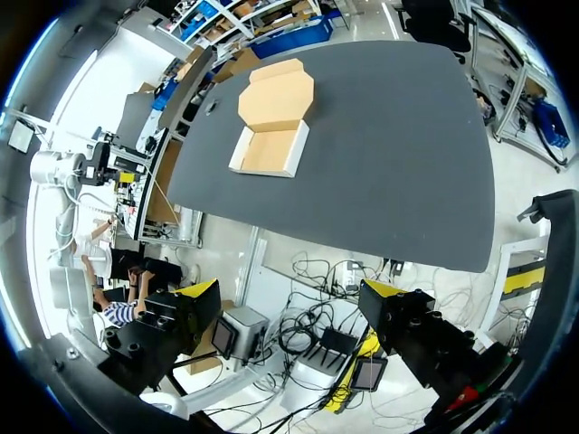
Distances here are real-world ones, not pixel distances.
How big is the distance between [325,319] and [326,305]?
0.089 m

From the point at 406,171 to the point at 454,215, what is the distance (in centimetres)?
12.9

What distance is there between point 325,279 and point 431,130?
38.17 inches

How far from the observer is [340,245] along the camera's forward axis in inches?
14.08

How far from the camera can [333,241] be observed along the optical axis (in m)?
0.366

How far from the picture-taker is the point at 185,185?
0.704 metres

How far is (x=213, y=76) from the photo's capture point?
2042 mm

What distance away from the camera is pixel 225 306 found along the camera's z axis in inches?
51.09

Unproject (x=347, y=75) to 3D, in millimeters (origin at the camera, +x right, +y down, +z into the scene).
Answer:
(162, -408, 420)

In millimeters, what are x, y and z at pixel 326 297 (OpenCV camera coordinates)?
(196, 451, 1002)

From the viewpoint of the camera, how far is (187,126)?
189.1 centimetres

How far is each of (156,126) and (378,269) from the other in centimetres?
285.1

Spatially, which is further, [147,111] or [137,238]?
[147,111]

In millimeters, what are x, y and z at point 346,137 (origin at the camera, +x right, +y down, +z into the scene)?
(123, -179, 391)

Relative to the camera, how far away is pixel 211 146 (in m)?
0.665

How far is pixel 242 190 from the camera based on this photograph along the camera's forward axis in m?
0.515

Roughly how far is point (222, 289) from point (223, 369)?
30.09 inches

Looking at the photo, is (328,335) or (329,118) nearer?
(329,118)

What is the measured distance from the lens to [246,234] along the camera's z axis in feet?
4.767

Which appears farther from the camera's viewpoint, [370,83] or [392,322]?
[370,83]

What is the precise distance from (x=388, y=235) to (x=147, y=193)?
1.599m

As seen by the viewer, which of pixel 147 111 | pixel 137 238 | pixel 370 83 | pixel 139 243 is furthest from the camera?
pixel 139 243

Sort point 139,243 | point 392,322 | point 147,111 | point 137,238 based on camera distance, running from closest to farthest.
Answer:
point 392,322
point 137,238
point 147,111
point 139,243
